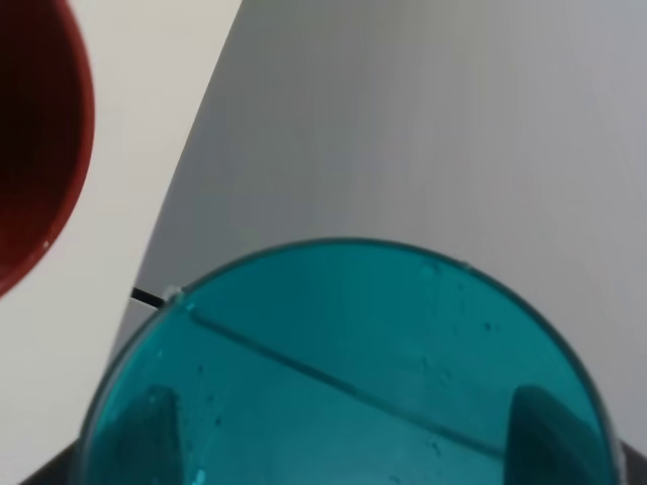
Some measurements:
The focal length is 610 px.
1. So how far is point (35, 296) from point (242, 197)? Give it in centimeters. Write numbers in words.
Eighteen centimetres.
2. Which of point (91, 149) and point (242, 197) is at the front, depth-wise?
Point (91, 149).
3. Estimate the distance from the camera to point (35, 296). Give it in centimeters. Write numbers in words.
Twenty-six centimetres.
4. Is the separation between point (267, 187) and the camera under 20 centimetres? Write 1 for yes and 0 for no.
0
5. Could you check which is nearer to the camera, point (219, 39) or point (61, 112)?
Point (61, 112).
